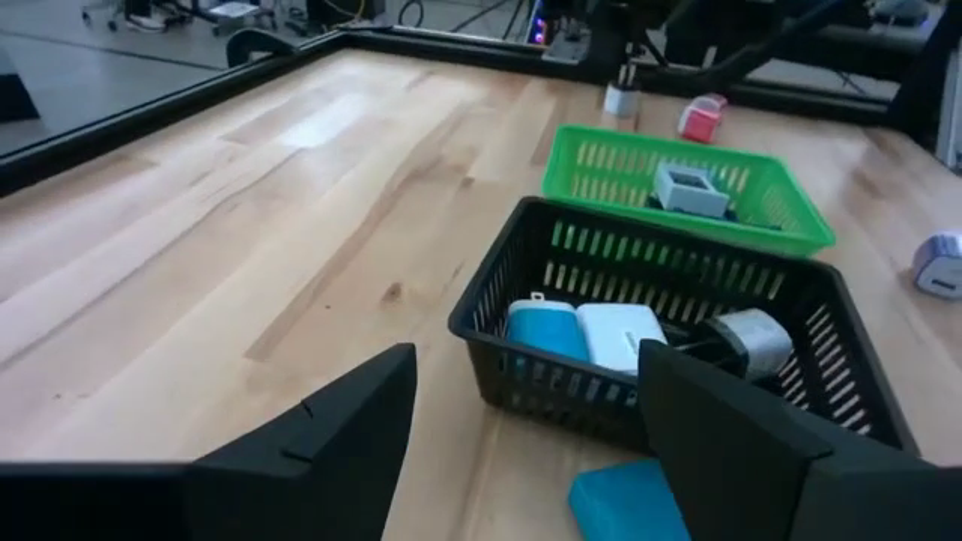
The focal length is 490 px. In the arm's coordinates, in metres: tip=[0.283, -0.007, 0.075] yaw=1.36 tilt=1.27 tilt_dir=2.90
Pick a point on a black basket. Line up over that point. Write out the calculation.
Black basket: at (579, 254)
Spot straight below the gripper: below the image
Error right in the image: about 0.046 m
Error up in the image: about 0.139 m
Image right, in the arm's axes = (cos(yaw), sin(yaw)) = (cos(1.36), sin(1.36)) = (0.209, 0.978)
Image up, in the arm's axes = (-sin(yaw), cos(yaw)) = (-0.978, 0.209)
Move = error right * image right + error up * image up = 0.046 * (0.209, 0.978) + 0.139 * (-0.978, 0.209) = (-0.126, 0.074) m
Goal = tip + move = (0.283, -0.007) + (-0.126, 0.074) = (0.157, 0.067) m
Distance to move = sqrt((-0.126)^2 + 0.074^2) = 0.146 m
Lined up before moving (within 0.02 m)? 0.146 >= 0.02, so no
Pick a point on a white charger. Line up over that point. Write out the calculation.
White charger: at (620, 325)
Spot straight below the gripper: below the image
Error right in the image: about 0.057 m
Error up in the image: about 0.085 m
Image right, in the arm's axes = (cos(yaw), sin(yaw)) = (cos(1.36), sin(1.36)) = (0.209, 0.978)
Image up, in the arm's axes = (-sin(yaw), cos(yaw)) = (-0.978, 0.209)
Move = error right * image right + error up * image up = 0.057 * (0.209, 0.978) + 0.085 * (-0.978, 0.209) = (-0.071, 0.074) m
Goal = tip + move = (0.283, -0.007) + (-0.071, 0.074) = (0.212, 0.067) m
Distance to move = sqrt((-0.071)^2 + 0.074^2) = 0.103 m
Lined up before moving (within 0.02 m)? 0.103 >= 0.02, so no
